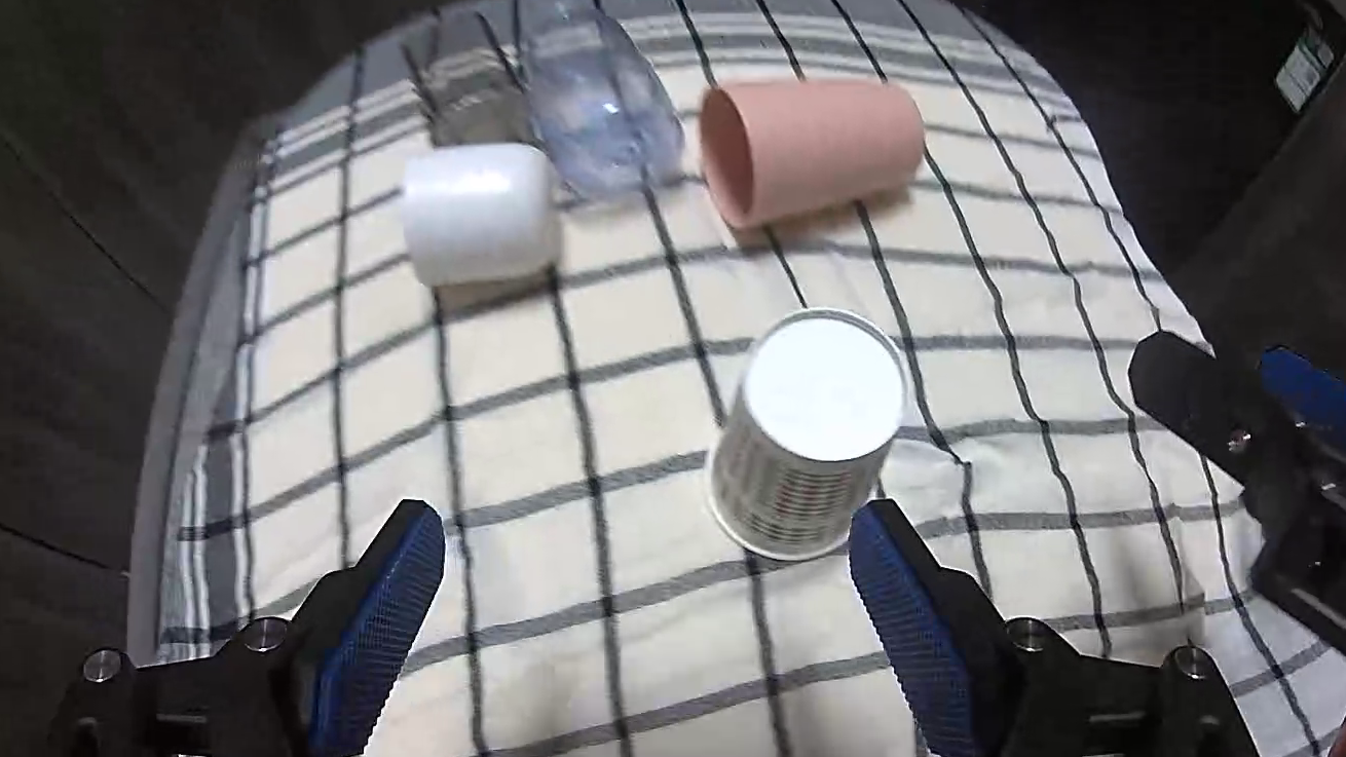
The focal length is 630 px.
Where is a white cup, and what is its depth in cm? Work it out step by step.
Pixel: (479, 218)
Endpoints: (473, 144), (486, 280)
Span in pixels = sqrt((486 - 473)**2 + (280 - 144)**2) = 137 px
Real span ~ 6.3 cm
Depth = focal length * real span / span in pixels = 630 * 6.3 / 137 = 29.0 cm
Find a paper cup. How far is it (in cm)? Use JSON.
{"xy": [798, 454], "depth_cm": 17.1}
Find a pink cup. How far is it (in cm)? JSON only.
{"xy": [782, 148], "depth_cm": 27.2}
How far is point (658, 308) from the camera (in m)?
0.304
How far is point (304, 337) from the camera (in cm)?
30.3
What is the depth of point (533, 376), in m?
0.288
